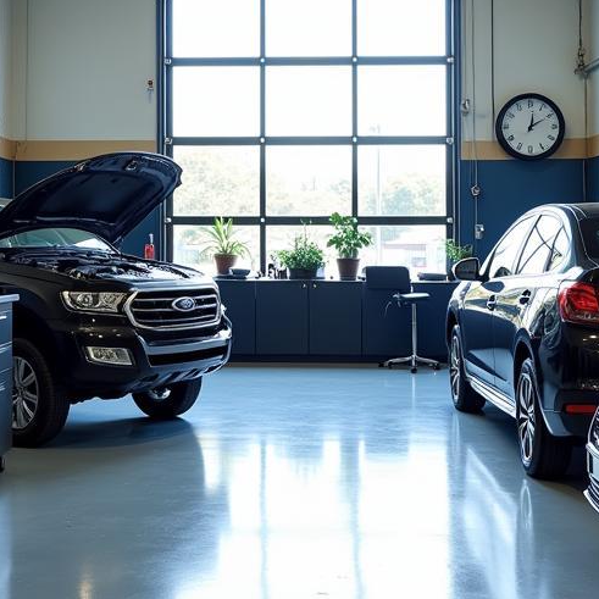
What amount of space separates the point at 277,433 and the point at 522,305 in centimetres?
211

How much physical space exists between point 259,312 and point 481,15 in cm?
426

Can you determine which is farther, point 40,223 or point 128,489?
point 40,223

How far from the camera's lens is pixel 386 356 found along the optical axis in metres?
11.4

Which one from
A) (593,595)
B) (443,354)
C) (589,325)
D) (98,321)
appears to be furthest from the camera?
(443,354)

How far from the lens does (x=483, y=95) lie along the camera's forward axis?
12134mm

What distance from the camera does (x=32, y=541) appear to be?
15.0 feet

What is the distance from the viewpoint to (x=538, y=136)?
1205 centimetres

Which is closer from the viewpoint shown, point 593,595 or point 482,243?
point 593,595

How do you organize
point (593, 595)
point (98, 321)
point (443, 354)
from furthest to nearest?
point (443, 354) → point (98, 321) → point (593, 595)

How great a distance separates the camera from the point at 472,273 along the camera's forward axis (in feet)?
23.0

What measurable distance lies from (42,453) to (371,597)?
3230mm

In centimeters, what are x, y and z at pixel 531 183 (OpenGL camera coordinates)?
(262, 131, -1214)

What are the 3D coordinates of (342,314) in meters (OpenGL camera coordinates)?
(0.45, -0.15, -11.35)

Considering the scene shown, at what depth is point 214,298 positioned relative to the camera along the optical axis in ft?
24.3

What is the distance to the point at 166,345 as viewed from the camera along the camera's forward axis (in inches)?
265

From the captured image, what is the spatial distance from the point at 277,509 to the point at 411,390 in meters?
4.33

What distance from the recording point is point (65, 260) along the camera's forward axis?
691cm

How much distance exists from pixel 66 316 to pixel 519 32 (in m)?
7.50

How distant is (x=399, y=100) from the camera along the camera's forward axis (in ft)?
40.2

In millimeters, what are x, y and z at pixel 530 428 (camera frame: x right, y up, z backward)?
(1213, -675, -5762)

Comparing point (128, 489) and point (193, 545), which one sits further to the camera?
point (128, 489)

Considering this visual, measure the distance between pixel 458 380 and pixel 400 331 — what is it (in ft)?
10.5
